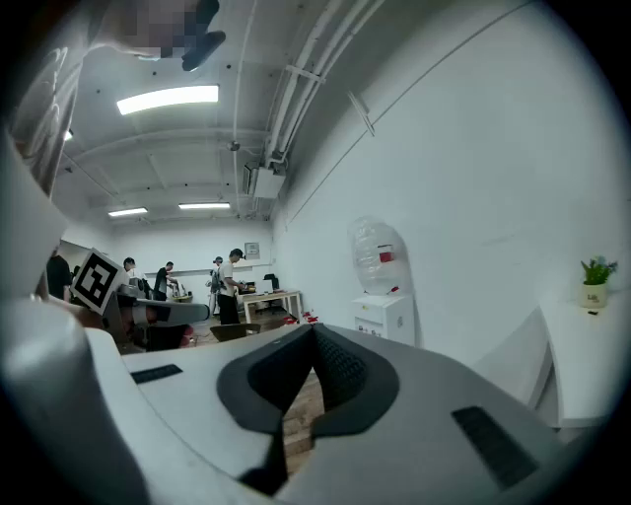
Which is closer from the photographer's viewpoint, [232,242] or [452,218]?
[452,218]

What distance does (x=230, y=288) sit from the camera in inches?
95.13

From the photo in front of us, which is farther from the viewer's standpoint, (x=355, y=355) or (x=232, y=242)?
(x=232, y=242)

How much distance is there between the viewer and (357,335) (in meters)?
0.093

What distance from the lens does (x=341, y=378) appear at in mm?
70

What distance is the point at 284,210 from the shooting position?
3.371 m

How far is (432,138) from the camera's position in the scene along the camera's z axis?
0.604 m

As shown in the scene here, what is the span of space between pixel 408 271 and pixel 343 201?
906 mm

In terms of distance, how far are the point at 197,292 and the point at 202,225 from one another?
211.7 cm

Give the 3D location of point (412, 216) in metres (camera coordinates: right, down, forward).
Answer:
(0.595, -0.201, 0.813)

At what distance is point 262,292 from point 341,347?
2679mm

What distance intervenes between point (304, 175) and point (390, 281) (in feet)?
6.907

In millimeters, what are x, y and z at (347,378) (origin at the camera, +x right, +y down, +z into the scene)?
(17, 71, 66)

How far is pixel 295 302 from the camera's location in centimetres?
302.7

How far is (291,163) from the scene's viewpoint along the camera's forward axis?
2729mm

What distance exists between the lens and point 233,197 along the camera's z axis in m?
3.739

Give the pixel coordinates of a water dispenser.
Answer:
[382, 302]
